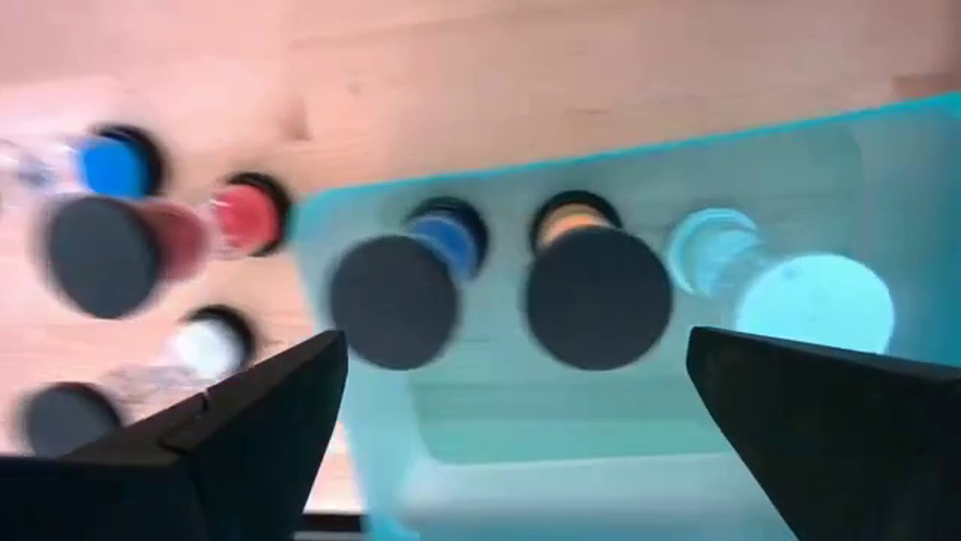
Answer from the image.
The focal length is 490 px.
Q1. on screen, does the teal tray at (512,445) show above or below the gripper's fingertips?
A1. below

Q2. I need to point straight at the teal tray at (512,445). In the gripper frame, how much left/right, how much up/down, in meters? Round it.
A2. right by 0.01m, then down by 0.14m

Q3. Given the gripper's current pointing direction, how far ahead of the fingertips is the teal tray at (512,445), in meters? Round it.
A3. 0.14m

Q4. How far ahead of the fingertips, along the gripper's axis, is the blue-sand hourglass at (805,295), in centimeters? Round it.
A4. 4cm

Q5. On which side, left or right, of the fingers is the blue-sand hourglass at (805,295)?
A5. right

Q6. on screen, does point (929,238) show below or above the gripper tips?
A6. above

